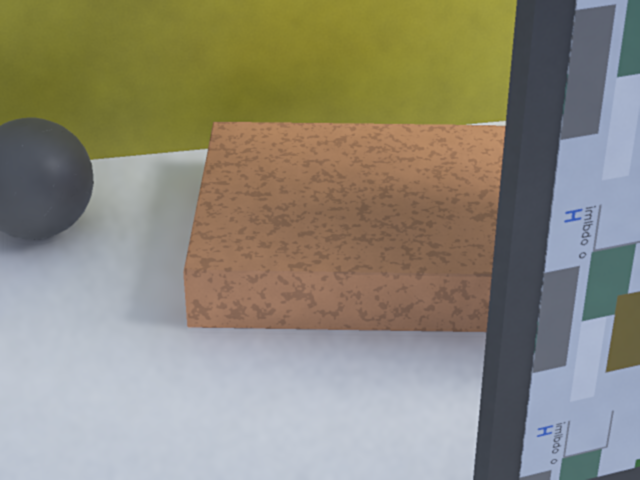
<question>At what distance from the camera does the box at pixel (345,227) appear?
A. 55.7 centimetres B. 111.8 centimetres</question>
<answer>A</answer>
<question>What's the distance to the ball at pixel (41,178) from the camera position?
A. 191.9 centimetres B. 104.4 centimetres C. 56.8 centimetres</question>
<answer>C</answer>
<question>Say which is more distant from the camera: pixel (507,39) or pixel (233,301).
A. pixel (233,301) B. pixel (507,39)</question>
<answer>B</answer>
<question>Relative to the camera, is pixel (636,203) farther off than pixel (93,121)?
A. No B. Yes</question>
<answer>A</answer>
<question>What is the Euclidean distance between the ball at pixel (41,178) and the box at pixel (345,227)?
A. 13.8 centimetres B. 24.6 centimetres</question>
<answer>A</answer>
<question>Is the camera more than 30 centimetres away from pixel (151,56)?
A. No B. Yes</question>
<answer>B</answer>
